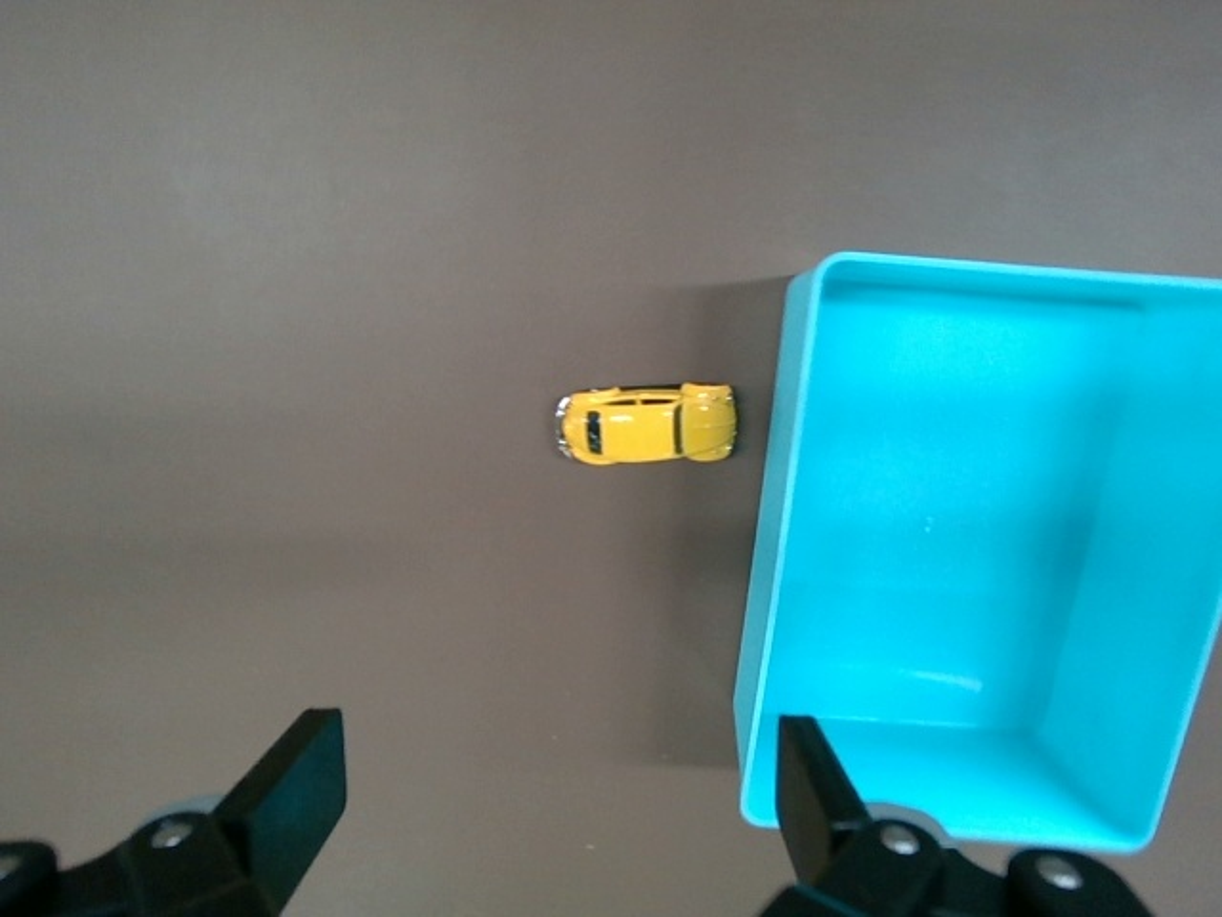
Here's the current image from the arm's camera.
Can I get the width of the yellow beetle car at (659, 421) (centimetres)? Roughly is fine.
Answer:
About 4 centimetres across.
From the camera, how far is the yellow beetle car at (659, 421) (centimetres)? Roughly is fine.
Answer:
Close to 44 centimetres.
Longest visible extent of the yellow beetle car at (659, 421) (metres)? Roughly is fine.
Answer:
Somewhere around 0.11 metres.
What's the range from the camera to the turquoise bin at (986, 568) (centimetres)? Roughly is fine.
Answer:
Maybe 49 centimetres.
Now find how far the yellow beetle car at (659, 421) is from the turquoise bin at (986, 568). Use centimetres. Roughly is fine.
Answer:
25 centimetres
